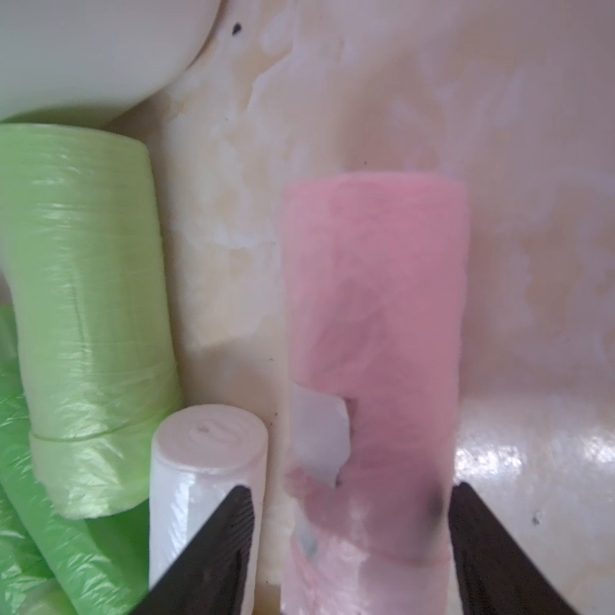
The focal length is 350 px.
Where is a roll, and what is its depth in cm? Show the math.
Pixel: (77, 229)
Edge pixels: (63, 126), (117, 512)
Size in the image = sqrt((117 - 63)^2 + (512 - 126)^2) = 390 px
Actual size: about 13.1 cm
Depth = focal length * actual size / size in the image = 350 * 13.1 / 390 = 11.8 cm
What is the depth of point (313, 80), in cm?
12.2
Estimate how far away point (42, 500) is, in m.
0.15
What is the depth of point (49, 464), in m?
0.13
